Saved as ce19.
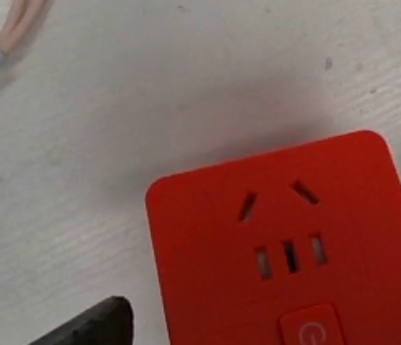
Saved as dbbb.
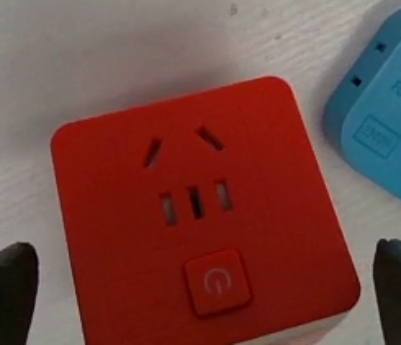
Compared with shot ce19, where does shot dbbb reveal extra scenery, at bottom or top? Bottom
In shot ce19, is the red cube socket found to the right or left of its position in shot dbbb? Right
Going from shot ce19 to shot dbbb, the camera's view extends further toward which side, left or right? Right
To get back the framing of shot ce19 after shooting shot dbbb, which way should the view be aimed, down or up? Up
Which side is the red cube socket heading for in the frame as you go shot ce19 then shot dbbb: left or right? Left
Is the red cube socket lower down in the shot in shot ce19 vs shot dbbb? Yes
